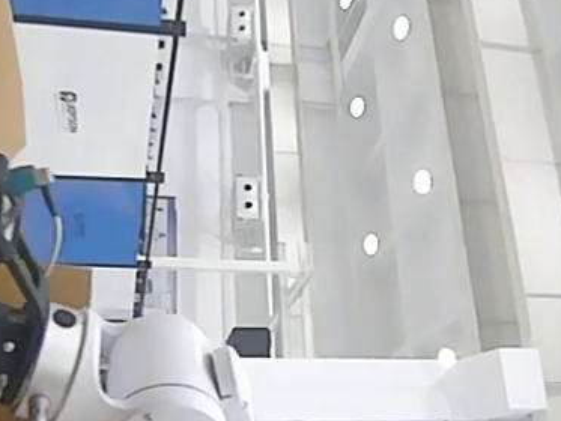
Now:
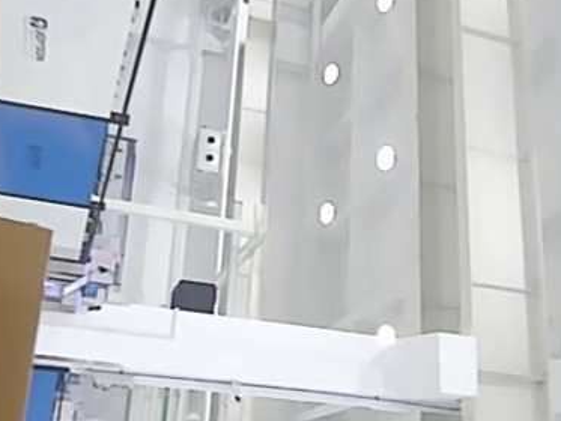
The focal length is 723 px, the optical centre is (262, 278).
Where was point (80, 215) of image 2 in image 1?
[128, 276]
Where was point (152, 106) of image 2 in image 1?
[186, 162]
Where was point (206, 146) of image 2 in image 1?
[244, 194]
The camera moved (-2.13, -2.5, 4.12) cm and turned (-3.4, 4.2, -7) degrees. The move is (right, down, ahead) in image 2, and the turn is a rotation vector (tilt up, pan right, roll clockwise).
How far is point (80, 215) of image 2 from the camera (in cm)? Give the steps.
Match in image 1: (128, 276)
Lens distortion: small
With the camera's turn undone = (128, 276) rotated by (3.4, -4.2, 7) degrees = (76, 213)
Shift in x = 76 − 80 = -4 px, too small to triangulate
Depth by eye ≈ 543.2 cm
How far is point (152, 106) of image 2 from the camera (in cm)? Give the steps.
Match in image 1: (186, 162)
Lens distortion: small
With the camera's turn undone = (186, 162) rotated by (3.4, -4.2, 7) degrees = (149, 104)
Shift in x = 149 − 152 = -3 px, too small to triangulate
Depth by eye ≈ 711.9 cm
